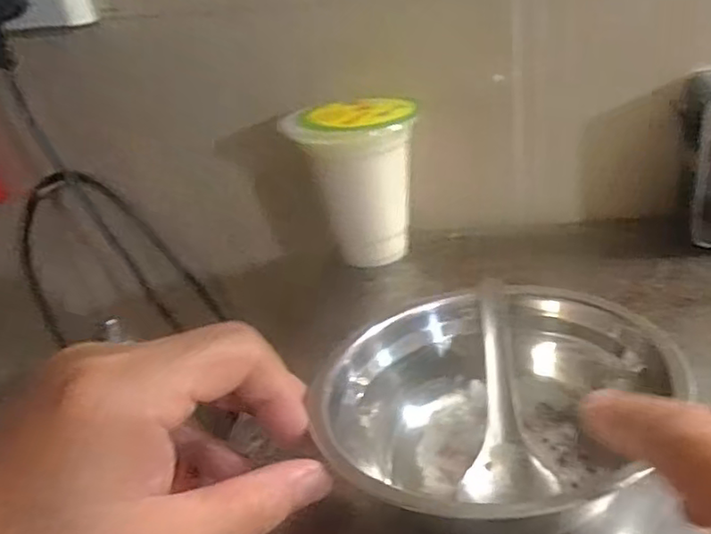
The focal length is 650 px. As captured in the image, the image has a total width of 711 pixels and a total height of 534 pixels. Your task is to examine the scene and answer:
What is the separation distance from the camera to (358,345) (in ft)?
0.960

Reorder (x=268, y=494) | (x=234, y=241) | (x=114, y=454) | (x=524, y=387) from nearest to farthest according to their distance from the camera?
(x=114, y=454) → (x=268, y=494) → (x=524, y=387) → (x=234, y=241)

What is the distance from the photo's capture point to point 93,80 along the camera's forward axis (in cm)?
53.0

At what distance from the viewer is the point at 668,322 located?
347 millimetres

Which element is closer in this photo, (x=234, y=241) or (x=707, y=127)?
(x=707, y=127)

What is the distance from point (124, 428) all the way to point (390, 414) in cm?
12.1

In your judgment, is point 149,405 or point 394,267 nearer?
point 149,405

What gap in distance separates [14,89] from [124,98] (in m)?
0.068

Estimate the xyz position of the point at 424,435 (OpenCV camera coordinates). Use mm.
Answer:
(32, 79, 293)

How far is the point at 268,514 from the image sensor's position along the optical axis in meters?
0.213

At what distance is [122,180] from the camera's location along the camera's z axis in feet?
1.807

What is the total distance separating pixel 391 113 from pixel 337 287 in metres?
0.122

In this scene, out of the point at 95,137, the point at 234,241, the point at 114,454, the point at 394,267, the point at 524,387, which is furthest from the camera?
the point at 234,241

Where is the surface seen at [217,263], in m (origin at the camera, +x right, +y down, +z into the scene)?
(-0.117, 0.001, 0.607)

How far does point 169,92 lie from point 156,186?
0.072m

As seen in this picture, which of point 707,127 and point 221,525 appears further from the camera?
point 707,127

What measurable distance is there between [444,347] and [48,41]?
1.183 ft

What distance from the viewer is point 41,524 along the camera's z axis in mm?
183

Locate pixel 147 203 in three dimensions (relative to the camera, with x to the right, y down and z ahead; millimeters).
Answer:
(-159, -46, 560)

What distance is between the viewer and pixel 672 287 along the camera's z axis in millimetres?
381

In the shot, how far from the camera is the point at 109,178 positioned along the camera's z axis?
1.790 feet

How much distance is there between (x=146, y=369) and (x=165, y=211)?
15.13 inches

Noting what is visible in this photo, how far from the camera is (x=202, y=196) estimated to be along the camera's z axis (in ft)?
1.888
